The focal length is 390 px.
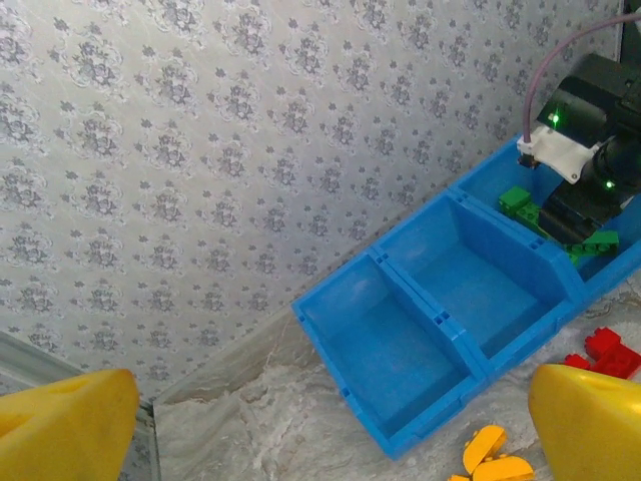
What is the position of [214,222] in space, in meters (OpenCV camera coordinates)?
(-0.175, -0.029, 0.623)

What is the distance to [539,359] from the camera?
20.04 inches

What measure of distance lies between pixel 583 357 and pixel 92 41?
2.288 ft

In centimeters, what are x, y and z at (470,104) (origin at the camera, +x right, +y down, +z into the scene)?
(26.3, -24.7, 70.9)

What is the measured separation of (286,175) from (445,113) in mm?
308

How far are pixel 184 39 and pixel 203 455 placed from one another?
1.999ft

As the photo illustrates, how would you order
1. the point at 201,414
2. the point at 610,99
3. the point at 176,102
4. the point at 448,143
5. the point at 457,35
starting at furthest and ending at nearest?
the point at 448,143 > the point at 201,414 > the point at 457,35 > the point at 176,102 > the point at 610,99

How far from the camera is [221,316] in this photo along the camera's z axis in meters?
0.728

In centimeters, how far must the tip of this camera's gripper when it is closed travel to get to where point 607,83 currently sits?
38.2

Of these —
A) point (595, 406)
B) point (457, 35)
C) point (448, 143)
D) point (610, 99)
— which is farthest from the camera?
point (448, 143)

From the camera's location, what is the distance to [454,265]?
65.0 cm

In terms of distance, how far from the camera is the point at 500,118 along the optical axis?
75.7 cm

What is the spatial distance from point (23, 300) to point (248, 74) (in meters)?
0.455

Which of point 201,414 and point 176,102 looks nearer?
point 176,102

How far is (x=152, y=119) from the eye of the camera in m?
0.508

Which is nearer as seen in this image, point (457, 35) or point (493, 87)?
point (457, 35)

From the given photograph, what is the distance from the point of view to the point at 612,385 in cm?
7.7

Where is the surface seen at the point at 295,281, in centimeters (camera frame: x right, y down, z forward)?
(-5.7, 7.7, 75.8)

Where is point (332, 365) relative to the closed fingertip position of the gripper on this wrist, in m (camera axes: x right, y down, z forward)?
(0.007, 0.124, 0.411)

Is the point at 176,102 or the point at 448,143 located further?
the point at 448,143

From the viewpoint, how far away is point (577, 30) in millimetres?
722

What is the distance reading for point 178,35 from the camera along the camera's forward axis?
1.545 ft

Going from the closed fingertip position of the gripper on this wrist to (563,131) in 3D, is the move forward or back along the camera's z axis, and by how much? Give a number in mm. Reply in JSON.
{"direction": "forward", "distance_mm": 287}

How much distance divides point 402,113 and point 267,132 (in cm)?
23.4

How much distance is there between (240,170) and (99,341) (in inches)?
14.67

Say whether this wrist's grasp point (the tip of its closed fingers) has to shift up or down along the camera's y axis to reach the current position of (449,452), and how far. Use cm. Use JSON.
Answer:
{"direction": "down", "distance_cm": 22.8}

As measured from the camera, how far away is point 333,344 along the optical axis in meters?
0.646
